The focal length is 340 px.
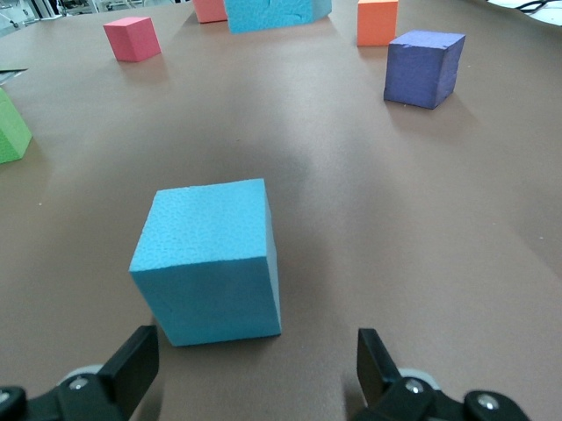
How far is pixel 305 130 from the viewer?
36.0cm

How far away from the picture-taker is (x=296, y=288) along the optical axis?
20.8 centimetres

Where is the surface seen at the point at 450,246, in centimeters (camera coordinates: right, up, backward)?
(10.9, -2.3, -22.2)

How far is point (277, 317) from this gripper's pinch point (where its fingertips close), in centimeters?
1.4

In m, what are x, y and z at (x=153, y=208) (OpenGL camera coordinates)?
(-0.068, 0.002, -0.177)

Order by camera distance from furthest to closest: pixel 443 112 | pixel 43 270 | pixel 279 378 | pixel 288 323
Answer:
pixel 443 112 > pixel 43 270 > pixel 288 323 > pixel 279 378

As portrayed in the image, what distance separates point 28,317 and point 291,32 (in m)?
0.648

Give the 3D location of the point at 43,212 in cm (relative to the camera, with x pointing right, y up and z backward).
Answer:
(-20.7, -0.1, -29.0)

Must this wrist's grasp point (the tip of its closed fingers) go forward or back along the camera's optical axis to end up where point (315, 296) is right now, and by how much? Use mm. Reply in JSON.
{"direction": "forward", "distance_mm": 39}

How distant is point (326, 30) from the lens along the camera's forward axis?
65.6 cm

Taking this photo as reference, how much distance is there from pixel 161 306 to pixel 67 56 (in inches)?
29.34

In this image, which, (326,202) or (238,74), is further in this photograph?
(238,74)

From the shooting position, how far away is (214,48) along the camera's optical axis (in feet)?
2.064

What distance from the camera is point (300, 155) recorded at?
1.058ft

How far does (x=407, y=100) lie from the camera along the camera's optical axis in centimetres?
38.0

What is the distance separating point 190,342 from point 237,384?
1.34 inches

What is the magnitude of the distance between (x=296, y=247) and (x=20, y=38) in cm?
104.0

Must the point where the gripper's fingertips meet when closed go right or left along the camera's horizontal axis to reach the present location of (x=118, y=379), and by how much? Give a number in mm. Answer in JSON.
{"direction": "left", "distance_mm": 45}

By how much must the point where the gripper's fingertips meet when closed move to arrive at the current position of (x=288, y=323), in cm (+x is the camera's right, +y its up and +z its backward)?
(1.4, -0.3, -2.7)

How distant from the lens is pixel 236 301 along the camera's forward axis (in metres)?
0.163

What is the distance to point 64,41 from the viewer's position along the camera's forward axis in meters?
0.789

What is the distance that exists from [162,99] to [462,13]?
60.7cm

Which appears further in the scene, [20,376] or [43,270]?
[43,270]

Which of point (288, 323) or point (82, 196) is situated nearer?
point (288, 323)

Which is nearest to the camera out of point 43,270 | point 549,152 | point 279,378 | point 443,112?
point 279,378

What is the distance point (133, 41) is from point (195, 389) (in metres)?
0.613

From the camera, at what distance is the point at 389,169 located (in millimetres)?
293
